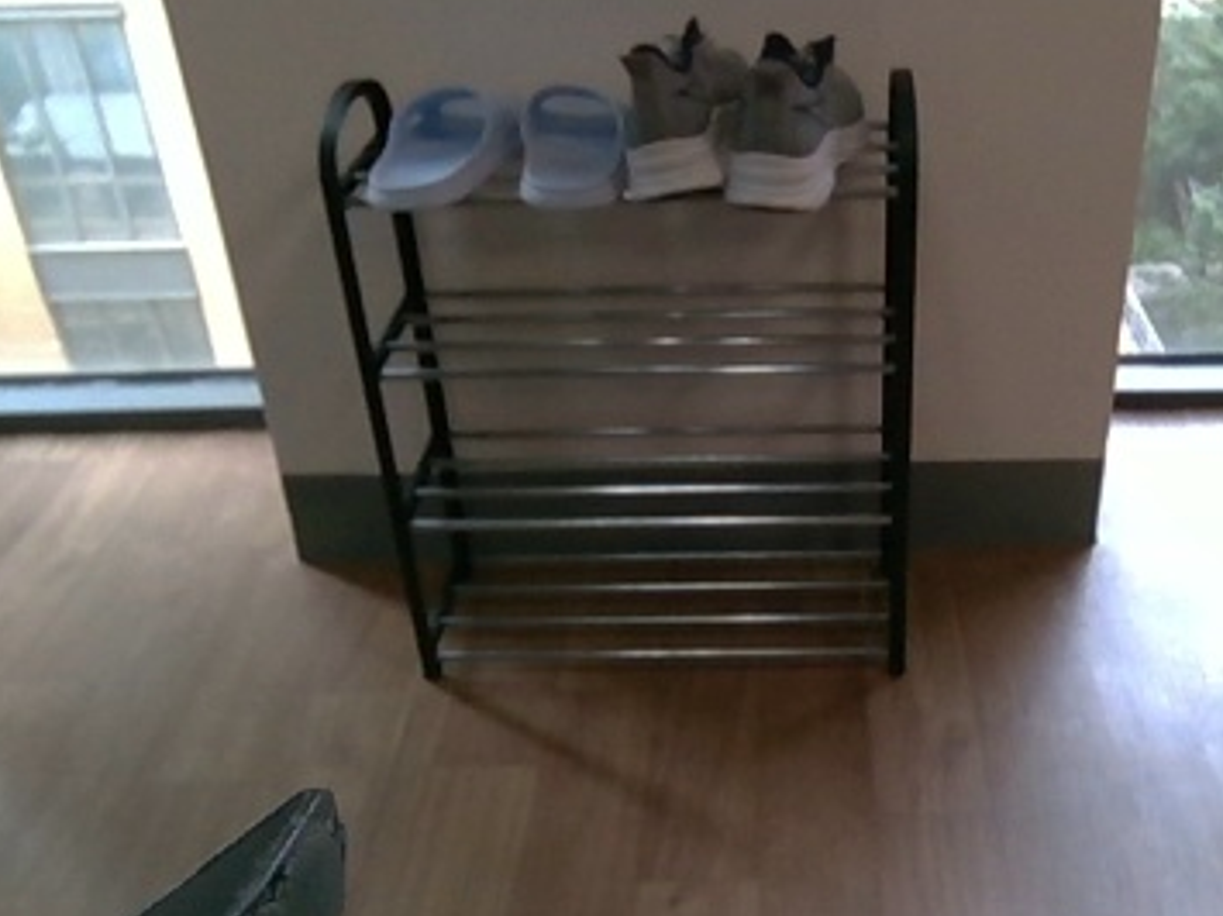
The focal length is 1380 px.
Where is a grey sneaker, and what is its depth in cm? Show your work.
Location: (683, 77)
Edges: (631, 110), (731, 105)
Size in the image = √((731 − 631)² + (110 − 105)²) = 100 px
Real size ≈ 8.2 cm
Depth = focal length × real size / size in the image = 1380 × 8.2 / 100 = 113.2 cm
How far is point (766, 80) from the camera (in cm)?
111.9
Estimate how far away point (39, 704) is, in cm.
128.8
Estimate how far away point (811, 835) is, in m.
1.129
